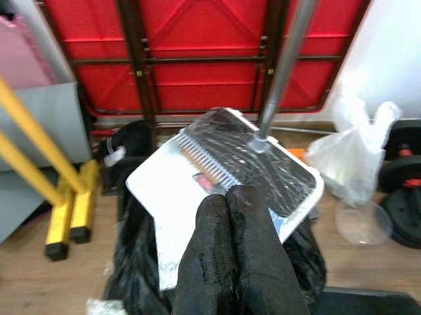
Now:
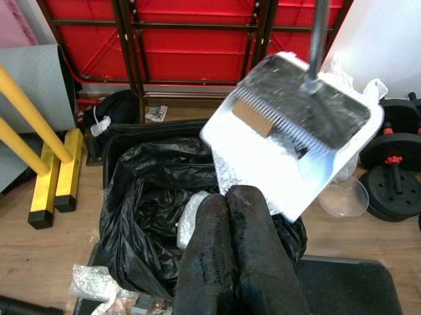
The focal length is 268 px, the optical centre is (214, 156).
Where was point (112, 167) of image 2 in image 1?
[127, 197]
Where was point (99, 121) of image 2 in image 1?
[113, 151]
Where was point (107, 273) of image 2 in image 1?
[122, 308]
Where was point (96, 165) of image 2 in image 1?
[111, 194]
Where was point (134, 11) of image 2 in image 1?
[146, 49]
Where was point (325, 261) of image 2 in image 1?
[348, 293]
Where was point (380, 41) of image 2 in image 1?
[389, 64]
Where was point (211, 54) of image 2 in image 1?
[221, 84]
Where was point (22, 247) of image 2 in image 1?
[37, 281]
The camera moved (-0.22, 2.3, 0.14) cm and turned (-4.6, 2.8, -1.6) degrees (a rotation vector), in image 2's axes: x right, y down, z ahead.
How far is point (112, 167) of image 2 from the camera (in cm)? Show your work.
Same point in image 1: (127, 197)
Lens distortion: small
Without the rotation = (127, 197) rotated by (4.6, -2.8, 1.6) degrees = (112, 173)
Shift in y = 173 - 167 = 6 px, too small to triangulate
Depth ≈ 71.4 cm
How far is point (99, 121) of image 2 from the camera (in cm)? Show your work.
Same point in image 1: (113, 151)
Lens distortion: small
Without the rotation = (113, 151) rotated by (4.6, -2.8, 1.6) degrees = (98, 126)
Shift in y = 126 - 121 = 5 px, too small to triangulate
Depth ≈ 104.5 cm
